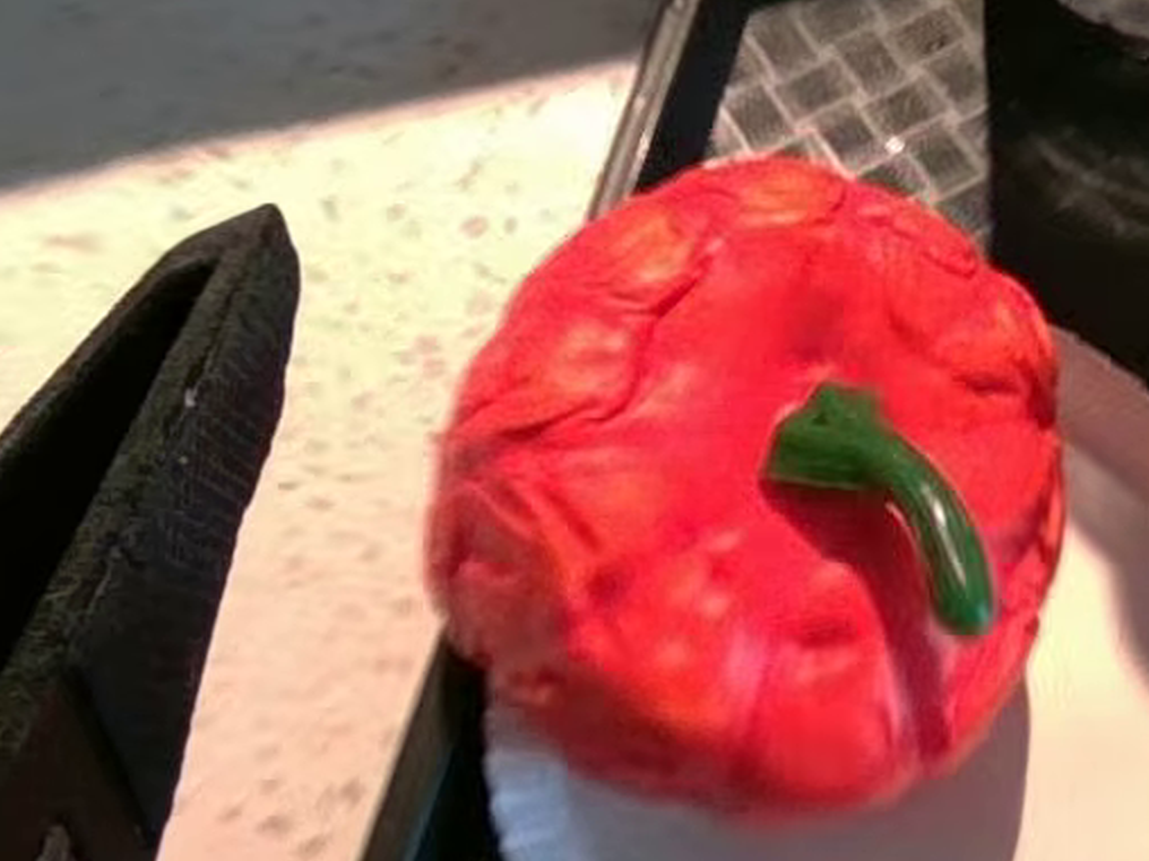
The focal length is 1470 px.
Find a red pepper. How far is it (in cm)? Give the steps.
Location: (747, 502)
Edges: (656, 794), (852, 180)
Size in pixels = √((852 − 656)² + (794 − 180)²) = 645 px
Actual size ≈ 7.0 cm
Depth = focal length × actual size / size in pixels = 1470 × 7.0 / 645 = 16.0 cm
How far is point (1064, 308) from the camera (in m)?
0.234
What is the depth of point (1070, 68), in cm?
25.4
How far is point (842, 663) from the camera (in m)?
0.149
